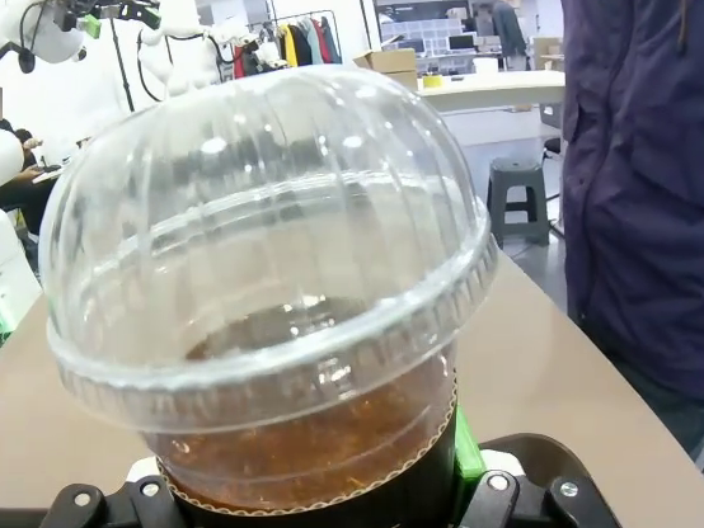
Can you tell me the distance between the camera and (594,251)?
17.18 inches

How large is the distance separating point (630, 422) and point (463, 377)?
0.393 ft

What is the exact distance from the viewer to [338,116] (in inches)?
3.24

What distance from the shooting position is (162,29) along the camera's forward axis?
80.88 inches

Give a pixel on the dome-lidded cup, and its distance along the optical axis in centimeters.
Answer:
(267, 286), 7.6 centimeters

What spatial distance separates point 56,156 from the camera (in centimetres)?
205.3

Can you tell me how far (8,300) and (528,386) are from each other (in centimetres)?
89.0

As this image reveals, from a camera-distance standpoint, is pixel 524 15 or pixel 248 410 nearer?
pixel 248 410

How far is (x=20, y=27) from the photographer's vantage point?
488 mm

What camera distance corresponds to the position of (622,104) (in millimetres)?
361

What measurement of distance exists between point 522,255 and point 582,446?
2.114 metres

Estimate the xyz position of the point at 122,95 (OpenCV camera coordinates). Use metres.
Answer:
(-1.342, -1.013, 2.367)

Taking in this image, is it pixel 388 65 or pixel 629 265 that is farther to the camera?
pixel 388 65

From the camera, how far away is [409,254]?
0.080 meters

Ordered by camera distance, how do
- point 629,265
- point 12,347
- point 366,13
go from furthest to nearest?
1. point 366,13
2. point 12,347
3. point 629,265

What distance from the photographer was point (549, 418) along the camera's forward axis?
25.7 cm

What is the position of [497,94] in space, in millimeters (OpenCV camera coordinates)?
(628, -731, 1827)

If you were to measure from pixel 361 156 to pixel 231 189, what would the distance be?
0.078 feet
